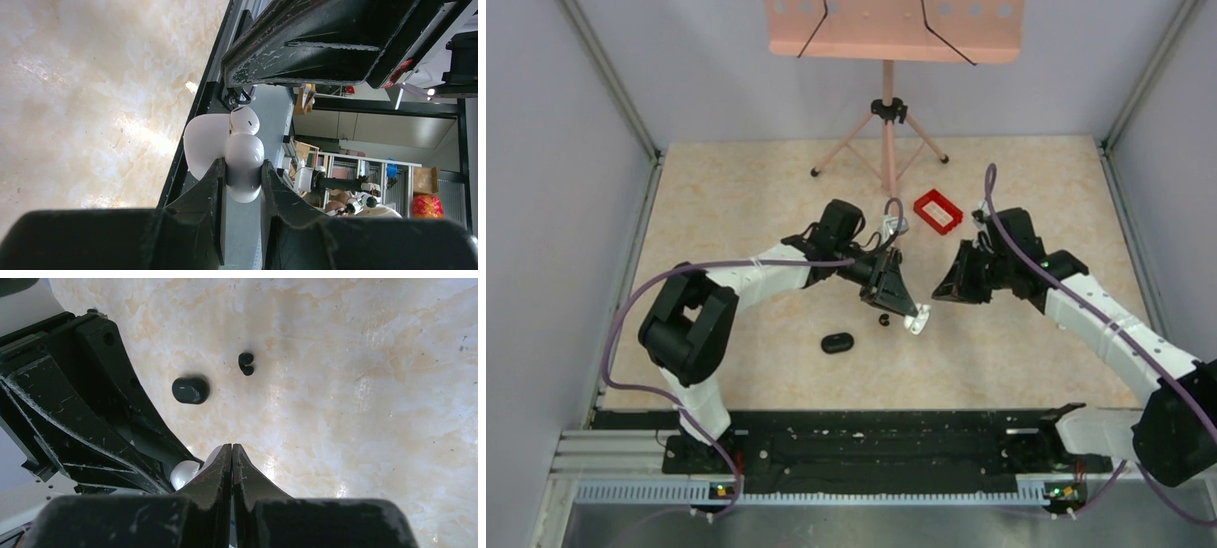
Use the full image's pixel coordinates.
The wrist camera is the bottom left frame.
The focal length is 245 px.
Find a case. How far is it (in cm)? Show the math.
Position in the image: (190, 390)
Opposite edges: (190, 377), (190, 404)
Size in the image = 404 - 377 = 27 px
Physical size ≈ 3.8 cm
Distance = focal length * physical size / size in the image = 245 * 3.8 / 27 = 34.5 cm
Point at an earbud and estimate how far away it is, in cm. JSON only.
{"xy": [245, 363], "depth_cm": 28.1}
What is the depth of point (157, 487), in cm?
16.2
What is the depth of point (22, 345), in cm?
11.6
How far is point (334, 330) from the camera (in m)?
0.22
